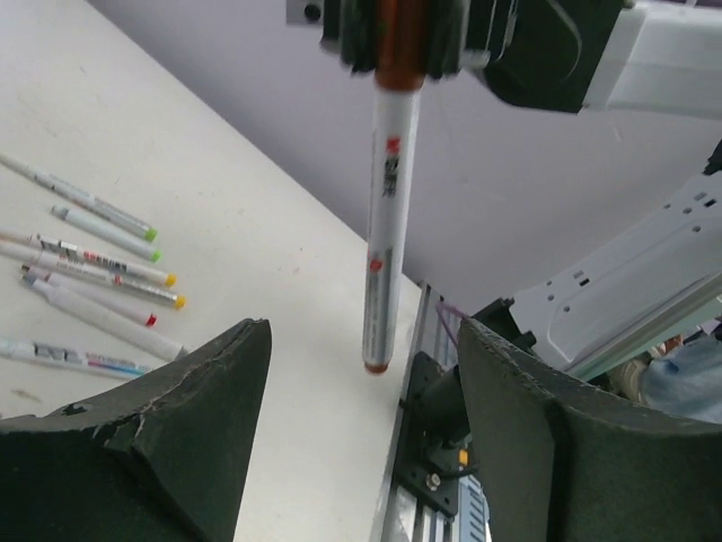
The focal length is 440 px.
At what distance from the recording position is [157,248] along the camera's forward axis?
14.93 inches

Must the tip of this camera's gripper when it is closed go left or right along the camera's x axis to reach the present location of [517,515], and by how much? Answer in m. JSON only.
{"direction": "right", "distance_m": 0.032}

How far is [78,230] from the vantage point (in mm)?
337

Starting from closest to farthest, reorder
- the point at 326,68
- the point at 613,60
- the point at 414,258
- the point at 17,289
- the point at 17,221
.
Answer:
the point at 613,60 < the point at 17,289 < the point at 17,221 < the point at 326,68 < the point at 414,258

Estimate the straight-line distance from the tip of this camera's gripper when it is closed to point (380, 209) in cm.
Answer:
5.2

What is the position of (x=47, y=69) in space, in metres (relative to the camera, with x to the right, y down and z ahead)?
(-0.325, -0.213, 0.454)

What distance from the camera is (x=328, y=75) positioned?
64.2 cm

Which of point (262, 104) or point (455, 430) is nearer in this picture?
point (455, 430)

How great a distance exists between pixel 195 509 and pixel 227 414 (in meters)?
0.023

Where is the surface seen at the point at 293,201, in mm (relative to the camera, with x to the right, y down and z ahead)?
(-94, -103, 619)

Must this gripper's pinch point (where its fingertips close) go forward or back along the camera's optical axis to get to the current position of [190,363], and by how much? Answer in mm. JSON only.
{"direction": "back", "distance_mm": 48}

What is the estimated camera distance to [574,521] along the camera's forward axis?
69 millimetres

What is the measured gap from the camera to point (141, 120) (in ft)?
1.651

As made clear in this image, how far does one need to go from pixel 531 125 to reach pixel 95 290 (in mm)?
560

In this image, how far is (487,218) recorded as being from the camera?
2.219 feet

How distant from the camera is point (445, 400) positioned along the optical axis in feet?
1.411

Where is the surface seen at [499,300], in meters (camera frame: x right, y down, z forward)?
(0.129, 0.024, 0.415)

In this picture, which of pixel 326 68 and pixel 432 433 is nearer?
pixel 432 433

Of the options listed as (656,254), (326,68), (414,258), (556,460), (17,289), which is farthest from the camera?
(414,258)

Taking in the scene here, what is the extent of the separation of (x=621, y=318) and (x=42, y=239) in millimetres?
441

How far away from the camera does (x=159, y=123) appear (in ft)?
1.724

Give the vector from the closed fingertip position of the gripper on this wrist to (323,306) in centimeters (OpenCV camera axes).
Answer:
(-4.2, 1.6, 33.8)

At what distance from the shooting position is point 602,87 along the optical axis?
23.8cm

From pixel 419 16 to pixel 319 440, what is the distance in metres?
0.329

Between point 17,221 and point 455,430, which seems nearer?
point 17,221

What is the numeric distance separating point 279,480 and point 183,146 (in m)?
0.401

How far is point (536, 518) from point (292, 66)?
2.235 feet
